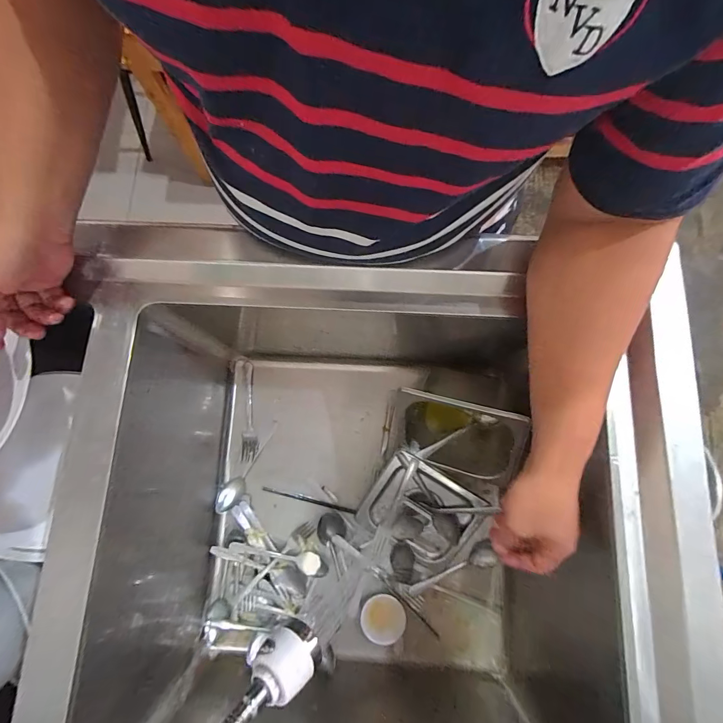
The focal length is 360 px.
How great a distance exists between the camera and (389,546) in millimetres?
610

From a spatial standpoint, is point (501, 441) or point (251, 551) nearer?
point (501, 441)

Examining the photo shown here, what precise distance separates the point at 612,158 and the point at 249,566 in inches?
28.52

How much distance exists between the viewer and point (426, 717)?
545 millimetres

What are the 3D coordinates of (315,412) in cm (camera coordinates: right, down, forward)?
(-8.4, 9.4, 66.6)

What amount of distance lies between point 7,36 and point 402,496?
2.235 ft

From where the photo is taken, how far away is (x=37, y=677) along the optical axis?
32.2 centimetres

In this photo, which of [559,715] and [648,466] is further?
[559,715]

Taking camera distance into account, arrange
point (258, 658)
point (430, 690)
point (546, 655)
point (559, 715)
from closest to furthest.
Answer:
point (258, 658) < point (559, 715) < point (546, 655) < point (430, 690)

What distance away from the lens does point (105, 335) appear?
391 mm

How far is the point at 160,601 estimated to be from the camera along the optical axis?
0.569 metres

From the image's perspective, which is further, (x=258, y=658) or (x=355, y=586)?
(x=355, y=586)

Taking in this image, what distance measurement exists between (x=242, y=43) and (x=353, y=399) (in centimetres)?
51.5

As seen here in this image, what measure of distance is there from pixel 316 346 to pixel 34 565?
1.651 feet

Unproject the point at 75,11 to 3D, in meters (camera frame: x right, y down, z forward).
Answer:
(-0.255, -0.311, 0.321)

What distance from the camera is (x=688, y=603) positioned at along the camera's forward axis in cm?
31.7

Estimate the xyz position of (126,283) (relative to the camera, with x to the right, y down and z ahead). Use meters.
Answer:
(-0.263, -0.088, 0.403)

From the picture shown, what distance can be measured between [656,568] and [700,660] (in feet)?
0.235

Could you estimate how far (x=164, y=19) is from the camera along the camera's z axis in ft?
0.650

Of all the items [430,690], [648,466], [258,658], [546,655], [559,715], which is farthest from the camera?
[430,690]

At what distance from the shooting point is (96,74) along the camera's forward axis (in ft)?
1.133

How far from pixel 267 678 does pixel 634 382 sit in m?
0.440

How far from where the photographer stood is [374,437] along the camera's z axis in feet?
2.152
